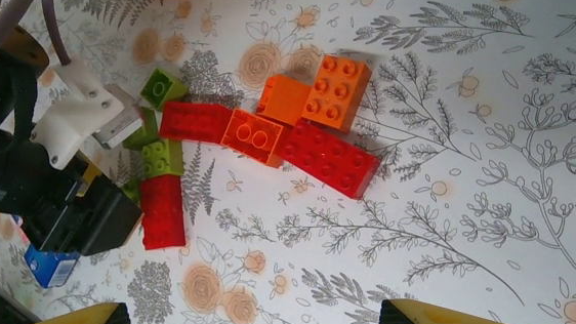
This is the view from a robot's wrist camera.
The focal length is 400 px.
the orange brick near [342, 77] span across	3cm
